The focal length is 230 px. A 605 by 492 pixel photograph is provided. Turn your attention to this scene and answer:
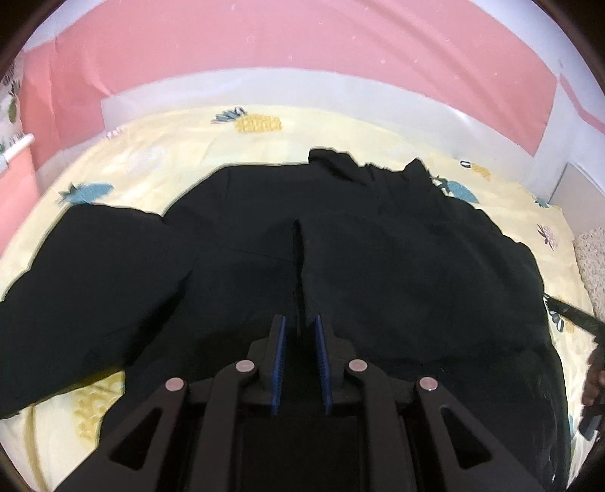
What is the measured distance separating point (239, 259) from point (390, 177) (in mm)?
257

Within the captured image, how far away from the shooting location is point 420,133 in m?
0.59

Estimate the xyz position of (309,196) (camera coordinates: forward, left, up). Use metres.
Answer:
(0.257, -0.012, 0.071)

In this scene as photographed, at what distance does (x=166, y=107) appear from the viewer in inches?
20.61

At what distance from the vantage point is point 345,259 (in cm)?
18.1

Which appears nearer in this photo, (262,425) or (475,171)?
(262,425)

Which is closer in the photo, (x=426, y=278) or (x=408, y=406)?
(x=408, y=406)

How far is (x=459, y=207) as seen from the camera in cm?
30.2

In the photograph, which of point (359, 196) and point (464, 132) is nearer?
point (359, 196)

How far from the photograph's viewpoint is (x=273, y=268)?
18.6cm

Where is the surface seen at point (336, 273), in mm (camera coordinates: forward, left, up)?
(172, -28, -11)

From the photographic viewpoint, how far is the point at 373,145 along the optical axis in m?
0.50

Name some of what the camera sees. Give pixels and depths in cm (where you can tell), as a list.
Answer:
- pink wall [287, 42]
- pale yellow sheet [159, 151]: 37.9 cm
- white headboard [339, 91]: 51.9 cm

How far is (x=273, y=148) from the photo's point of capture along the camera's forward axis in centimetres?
42.4

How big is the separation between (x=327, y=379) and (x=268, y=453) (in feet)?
0.25

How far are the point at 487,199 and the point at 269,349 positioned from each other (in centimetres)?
68.3

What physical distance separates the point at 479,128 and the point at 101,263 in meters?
0.98

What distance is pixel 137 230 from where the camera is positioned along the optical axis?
161mm
